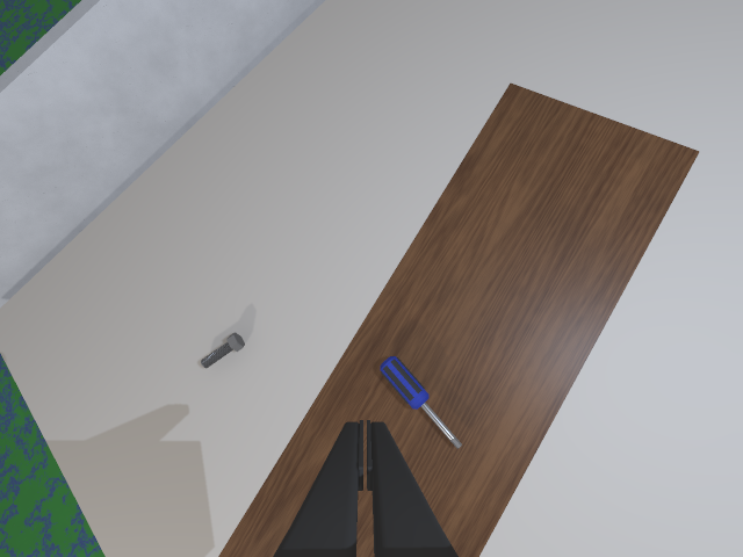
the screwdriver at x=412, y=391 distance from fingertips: 252 mm
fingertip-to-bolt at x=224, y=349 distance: 341 mm
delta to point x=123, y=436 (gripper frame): left by 282 mm, down by 165 mm, forward by 303 mm
